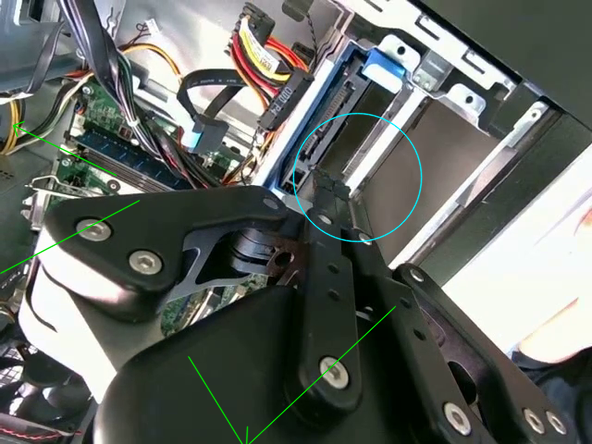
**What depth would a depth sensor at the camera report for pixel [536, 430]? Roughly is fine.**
Approximately 77 millimetres

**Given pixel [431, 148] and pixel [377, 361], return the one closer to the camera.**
Pixel [377, 361]

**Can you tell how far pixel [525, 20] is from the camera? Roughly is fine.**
Approximately 123 millimetres

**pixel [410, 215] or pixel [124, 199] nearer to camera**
Pixel [124, 199]

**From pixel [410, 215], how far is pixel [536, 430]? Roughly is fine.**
Approximately 166 millimetres

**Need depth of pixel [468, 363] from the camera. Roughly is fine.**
Approximately 96 millimetres

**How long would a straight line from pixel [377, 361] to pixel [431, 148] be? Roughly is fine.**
Approximately 201 millimetres

